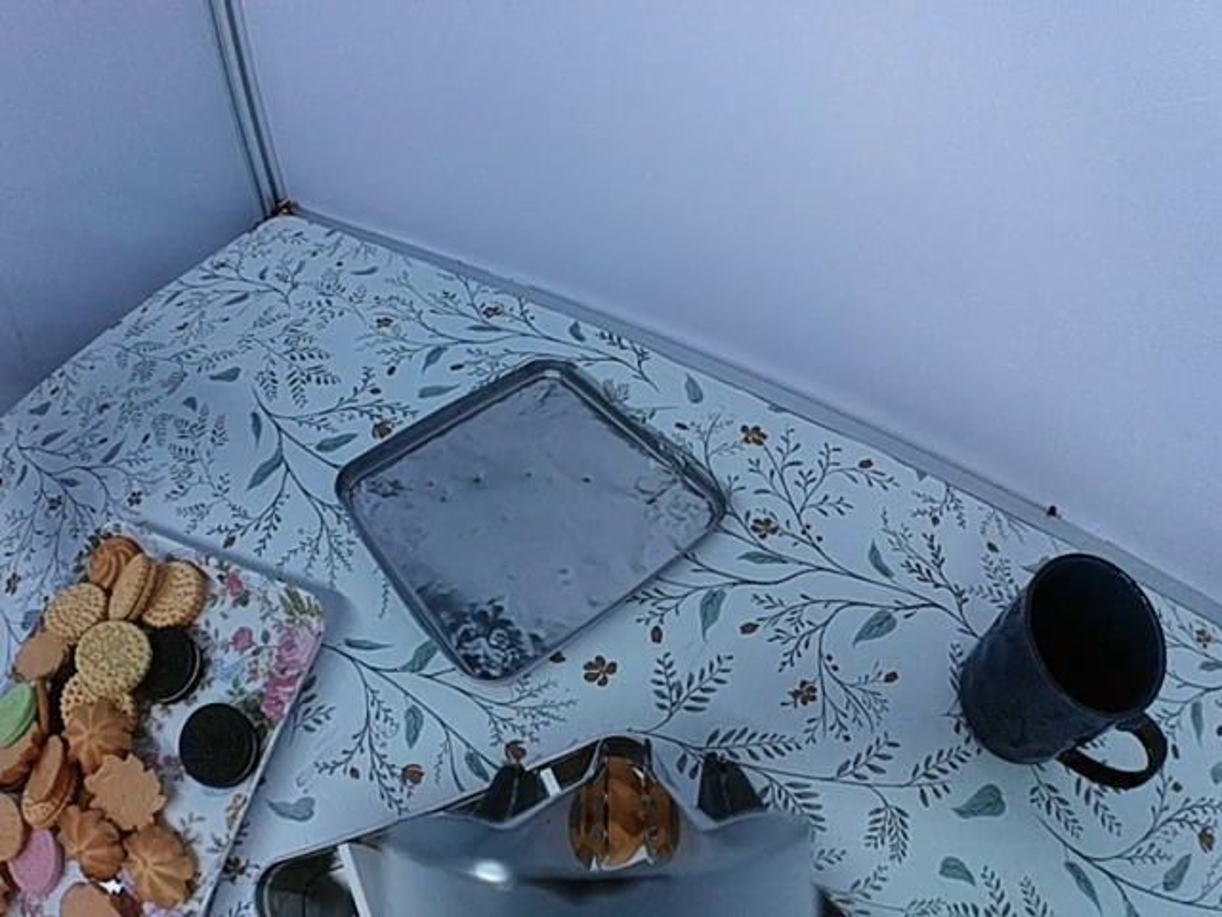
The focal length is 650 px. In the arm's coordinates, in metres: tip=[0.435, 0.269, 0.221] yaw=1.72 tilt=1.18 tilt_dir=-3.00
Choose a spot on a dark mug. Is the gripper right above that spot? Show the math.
Dark mug: at (1028, 711)
Spot straight below the gripper: (616, 887)
Gap right in the picture ≈ 0.191 m
Gap up in the picture ≈ 0.049 m
Picture right, in the arm's axes = (cos(yaw), sin(yaw)) = (cos(1.72), sin(1.72)) = (-0.149, 0.989)
Picture up, in the arm's axes = (-sin(yaw), cos(yaw)) = (-0.989, -0.149)
Move = gap right × picture right + gap up × picture up = 0.191 × (-0.149, 0.989) + 0.049 × (-0.989, -0.149) = (-0.077, 0.182) m
Goal = tip + move = (0.435, 0.269) + (-0.077, 0.182) = (0.358, 0.451) m
Distance to move = √((-0.077)² + 0.182²) = 0.198 m
Lined up (within 0.02 m)? 0.198 ≥ 0.02, so no
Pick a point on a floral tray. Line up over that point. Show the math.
Floral tray: at (256, 631)
Spot straight below the gripper: (616, 887)
Gap right in the picture ≈ -0.204 m
Gap up in the picture ≈ 0.124 m
Picture right, in the arm's axes = (cos(yaw), sin(yaw)) = (cos(1.72), sin(1.72)) = (-0.149, 0.989)
Picture up, in the arm's axes = (-sin(yaw), cos(yaw)) = (-0.989, -0.149)
Move = gap right × picture right + gap up × picture up = -0.204 × (-0.149, 0.989) + 0.124 × (-0.989, -0.149) = (-0.092, -0.220) m
Goal = tip + move = (0.435, 0.269) + (-0.092, -0.220) = (0.343, 0.049) m
Distance to move = √((-0.092)² + (-0.220)²) = 0.238 m
Lined up already (within 0.02 m)? 0.238 ≥ 0.02, so no
